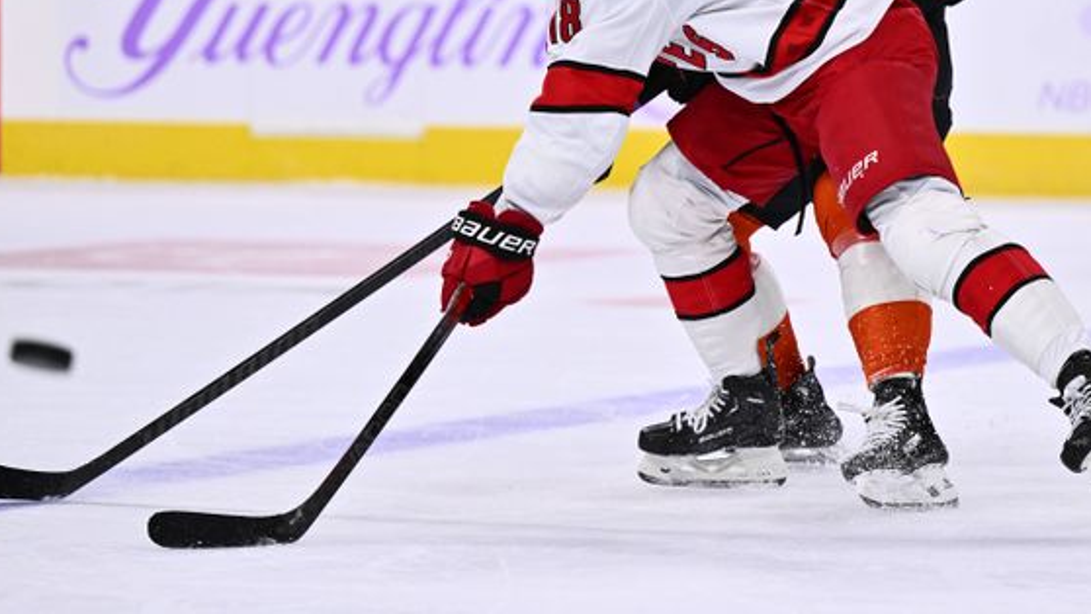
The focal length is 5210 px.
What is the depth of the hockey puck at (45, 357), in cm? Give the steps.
Edges: (9, 348), (74, 361)
Physical span ≈ 10.4 cm
Apparent span = √((74 - 9)² + (361 - 348)²) = 66 px
Depth = focal length · physical span / apparent span = 5210 · 10.4 / 66 = 821.0 cm
